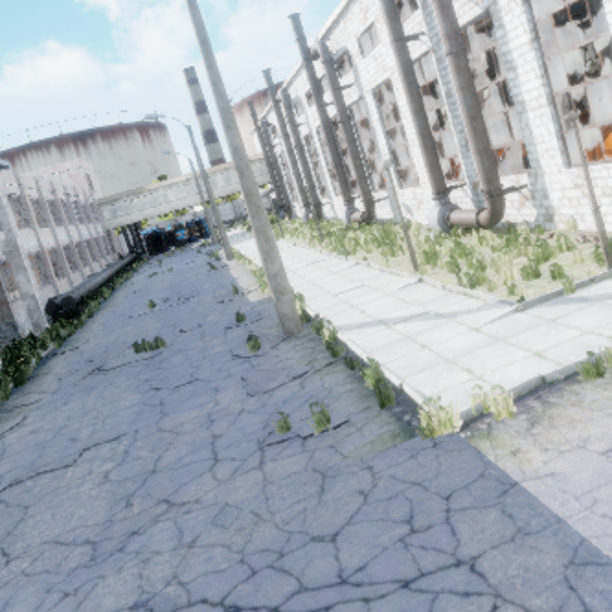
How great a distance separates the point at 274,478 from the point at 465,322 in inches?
209

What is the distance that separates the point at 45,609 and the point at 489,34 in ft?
168

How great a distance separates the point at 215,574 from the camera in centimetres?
643

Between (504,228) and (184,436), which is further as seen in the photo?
(504,228)

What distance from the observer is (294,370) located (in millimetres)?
12024

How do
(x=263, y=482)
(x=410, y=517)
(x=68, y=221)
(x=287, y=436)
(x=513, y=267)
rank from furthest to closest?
(x=68, y=221)
(x=513, y=267)
(x=287, y=436)
(x=263, y=482)
(x=410, y=517)

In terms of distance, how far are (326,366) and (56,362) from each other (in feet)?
43.0

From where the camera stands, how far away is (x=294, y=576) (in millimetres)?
5973

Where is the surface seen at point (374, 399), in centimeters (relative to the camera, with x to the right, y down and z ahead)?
(109, 139, 936)

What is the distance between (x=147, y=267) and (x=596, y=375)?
51.6 m

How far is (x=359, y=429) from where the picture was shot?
854 centimetres

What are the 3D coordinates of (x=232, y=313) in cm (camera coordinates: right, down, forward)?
(-241, 11, 2007)

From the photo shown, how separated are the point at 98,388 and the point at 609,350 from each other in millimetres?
12247

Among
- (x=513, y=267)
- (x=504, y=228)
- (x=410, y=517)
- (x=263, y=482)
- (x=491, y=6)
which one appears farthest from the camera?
(x=504, y=228)

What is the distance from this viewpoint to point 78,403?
584 inches

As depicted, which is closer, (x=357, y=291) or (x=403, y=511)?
(x=403, y=511)

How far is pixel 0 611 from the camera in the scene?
7.12 meters

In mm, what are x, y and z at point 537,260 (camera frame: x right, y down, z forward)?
(5597, -1166, 13835)

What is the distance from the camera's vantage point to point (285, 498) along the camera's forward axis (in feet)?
24.2

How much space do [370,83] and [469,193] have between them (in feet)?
30.6

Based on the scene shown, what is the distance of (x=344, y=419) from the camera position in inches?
343

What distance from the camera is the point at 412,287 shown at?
15.7 m

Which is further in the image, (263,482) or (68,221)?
(68,221)
